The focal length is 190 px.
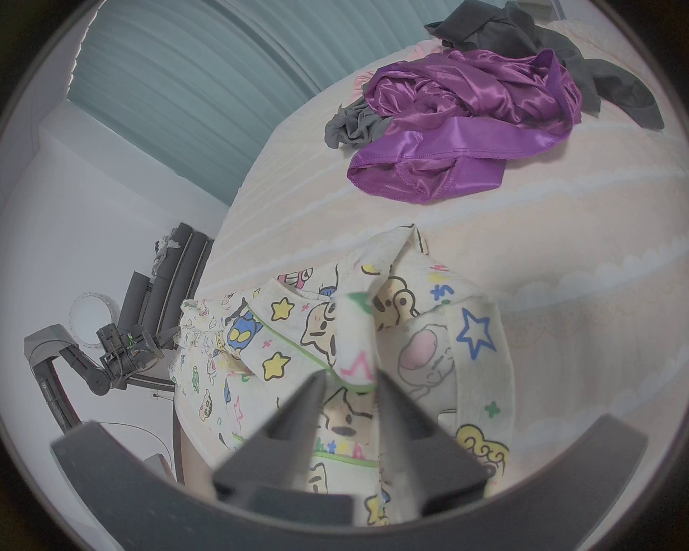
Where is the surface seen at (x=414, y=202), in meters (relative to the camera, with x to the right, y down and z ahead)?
(0.061, -0.063, 0.149)

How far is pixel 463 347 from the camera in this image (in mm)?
89

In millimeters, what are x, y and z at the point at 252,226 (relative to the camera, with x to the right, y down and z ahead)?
(-188, -99, 350)

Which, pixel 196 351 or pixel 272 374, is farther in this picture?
pixel 196 351

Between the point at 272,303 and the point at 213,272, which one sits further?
the point at 213,272

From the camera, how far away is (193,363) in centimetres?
25.6

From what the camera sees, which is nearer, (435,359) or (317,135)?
(435,359)

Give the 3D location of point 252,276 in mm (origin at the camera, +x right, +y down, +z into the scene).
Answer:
(-138, 2, 263)

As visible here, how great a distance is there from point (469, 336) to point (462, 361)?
0.58 inches

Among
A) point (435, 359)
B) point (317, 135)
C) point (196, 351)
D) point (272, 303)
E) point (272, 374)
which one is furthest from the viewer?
point (317, 135)

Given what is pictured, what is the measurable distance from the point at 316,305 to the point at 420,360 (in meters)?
0.08

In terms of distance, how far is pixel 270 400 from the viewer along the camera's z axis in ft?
0.38

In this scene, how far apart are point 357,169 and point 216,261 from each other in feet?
1.42

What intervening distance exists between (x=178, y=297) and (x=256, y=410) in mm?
1874

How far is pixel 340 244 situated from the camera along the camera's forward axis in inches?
7.15

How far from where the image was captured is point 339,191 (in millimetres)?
220

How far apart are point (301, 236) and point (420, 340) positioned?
0.18m

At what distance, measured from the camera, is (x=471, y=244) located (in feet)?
0.37

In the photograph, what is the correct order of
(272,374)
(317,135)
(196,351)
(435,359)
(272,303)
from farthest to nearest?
(317,135) → (196,351) → (272,303) → (272,374) → (435,359)

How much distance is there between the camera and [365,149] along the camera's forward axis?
0.17 m

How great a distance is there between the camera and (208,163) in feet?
4.61

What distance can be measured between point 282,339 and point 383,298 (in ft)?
0.26

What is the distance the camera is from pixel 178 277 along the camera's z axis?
1364mm
